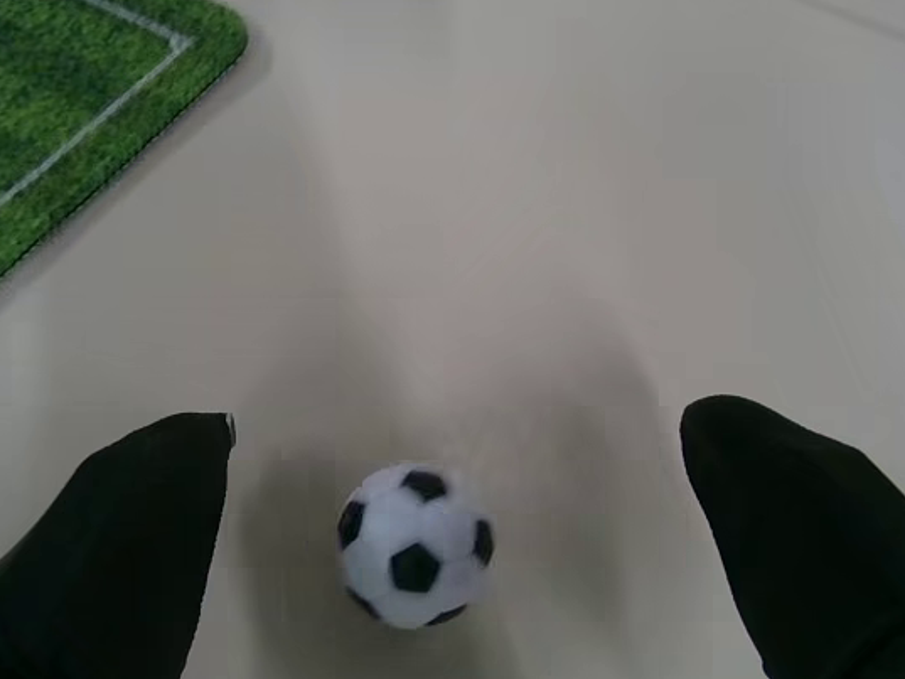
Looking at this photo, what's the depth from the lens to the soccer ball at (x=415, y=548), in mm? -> About 92 mm
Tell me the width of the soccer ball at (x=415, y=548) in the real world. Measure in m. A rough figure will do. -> About 0.02 m
